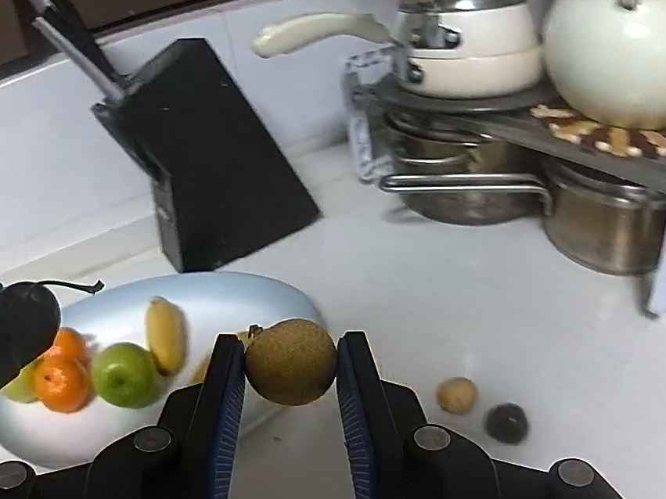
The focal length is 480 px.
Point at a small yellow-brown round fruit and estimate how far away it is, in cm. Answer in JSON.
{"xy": [292, 358], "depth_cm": 11.0}
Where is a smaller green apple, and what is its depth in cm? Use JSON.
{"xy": [123, 368], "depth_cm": 32.9}
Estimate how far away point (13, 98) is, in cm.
45.4
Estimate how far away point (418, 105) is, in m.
0.450
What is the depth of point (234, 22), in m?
0.525
